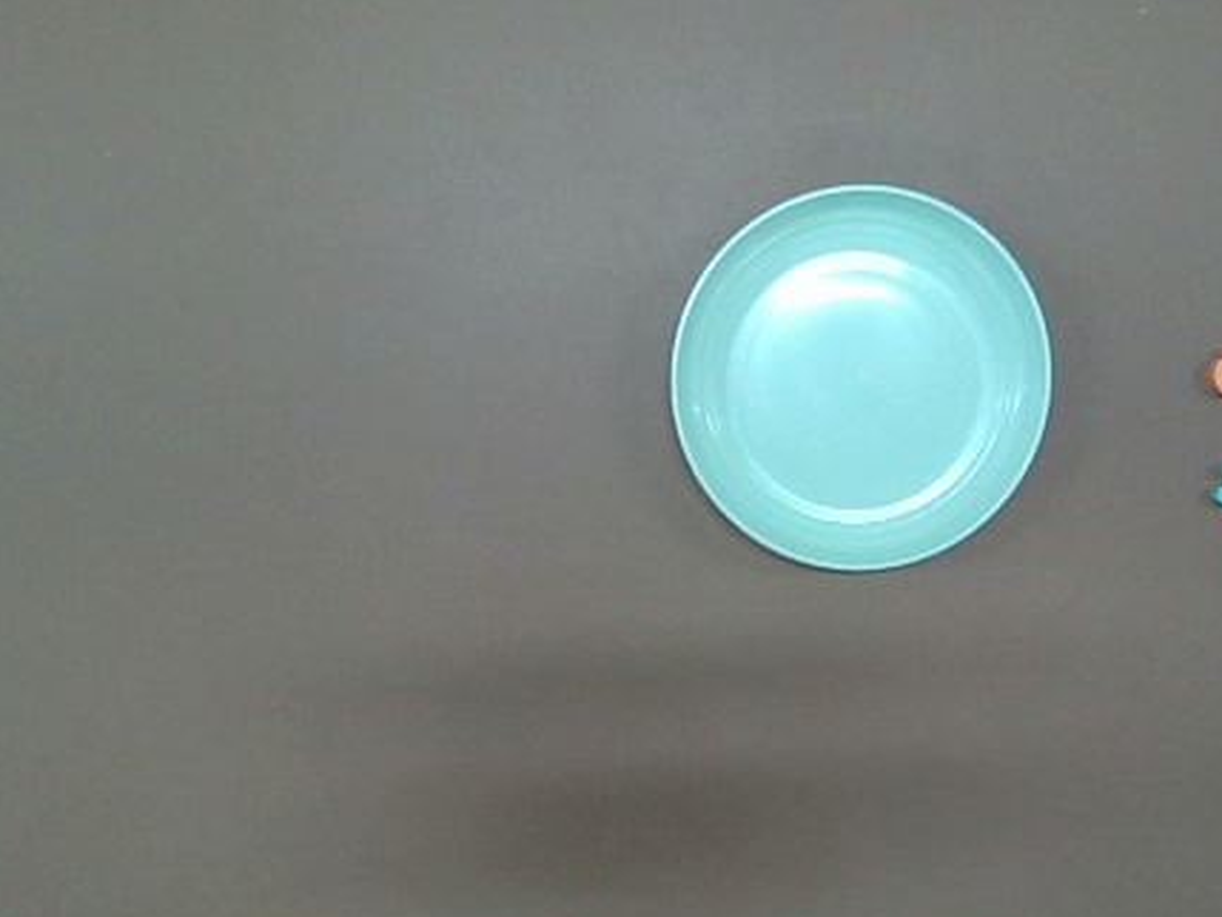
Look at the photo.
[request] How wide must the gripper open to fit around the green plate, in inches? Roughly is fine.
[reply] 8
